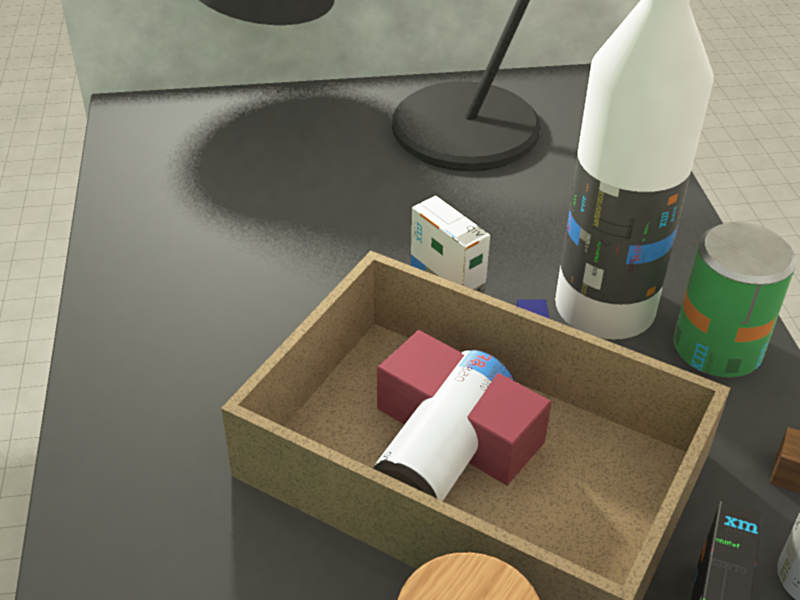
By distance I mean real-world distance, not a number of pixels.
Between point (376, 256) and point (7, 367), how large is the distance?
1.05 metres

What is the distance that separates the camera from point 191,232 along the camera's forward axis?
97.9 cm

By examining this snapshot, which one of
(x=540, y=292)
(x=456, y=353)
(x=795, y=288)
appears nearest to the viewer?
(x=456, y=353)

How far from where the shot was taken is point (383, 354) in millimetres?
858

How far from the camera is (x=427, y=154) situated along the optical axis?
1.06 meters

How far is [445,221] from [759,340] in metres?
0.27

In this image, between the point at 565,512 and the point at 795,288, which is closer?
the point at 565,512

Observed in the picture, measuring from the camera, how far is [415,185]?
3.412 feet

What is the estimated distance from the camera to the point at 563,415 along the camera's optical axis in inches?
31.90

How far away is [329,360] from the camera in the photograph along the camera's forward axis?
829 mm

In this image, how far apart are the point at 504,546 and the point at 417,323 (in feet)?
0.85

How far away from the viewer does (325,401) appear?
0.82m

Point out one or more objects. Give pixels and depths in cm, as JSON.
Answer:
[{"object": "block", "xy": [493, 418], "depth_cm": 74.3}, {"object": "box", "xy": [449, 245], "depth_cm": 85.4}]

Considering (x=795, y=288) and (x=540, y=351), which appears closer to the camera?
(x=540, y=351)

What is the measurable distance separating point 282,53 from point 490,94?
239 mm

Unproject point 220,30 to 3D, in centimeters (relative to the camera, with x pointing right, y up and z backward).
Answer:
(-19.7, 29.6, -113.3)

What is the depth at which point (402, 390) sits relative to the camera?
0.78 m

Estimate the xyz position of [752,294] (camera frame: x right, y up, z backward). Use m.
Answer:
(0.267, 0.004, -0.780)
